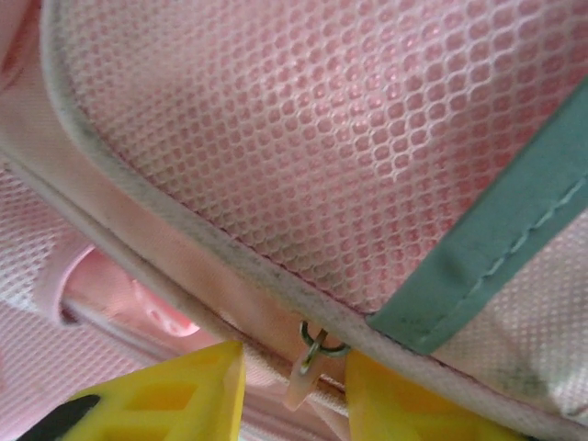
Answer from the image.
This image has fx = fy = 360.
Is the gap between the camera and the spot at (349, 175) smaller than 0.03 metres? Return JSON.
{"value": false}

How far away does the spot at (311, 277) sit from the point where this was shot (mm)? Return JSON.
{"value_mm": 72}

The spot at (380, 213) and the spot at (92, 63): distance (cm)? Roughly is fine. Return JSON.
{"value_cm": 7}

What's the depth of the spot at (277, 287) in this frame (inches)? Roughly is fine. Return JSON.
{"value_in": 3}

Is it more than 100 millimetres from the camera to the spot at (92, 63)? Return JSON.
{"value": false}

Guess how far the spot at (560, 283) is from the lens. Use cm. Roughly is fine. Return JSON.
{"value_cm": 6}

